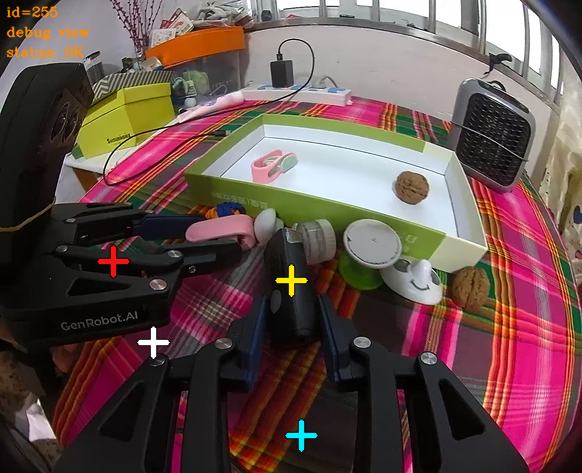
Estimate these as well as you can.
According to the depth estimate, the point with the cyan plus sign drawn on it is 8.3 cm from the camera.
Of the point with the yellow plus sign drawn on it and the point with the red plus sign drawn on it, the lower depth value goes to the point with the red plus sign drawn on it.
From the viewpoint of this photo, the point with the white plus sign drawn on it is 11.5 cm away.
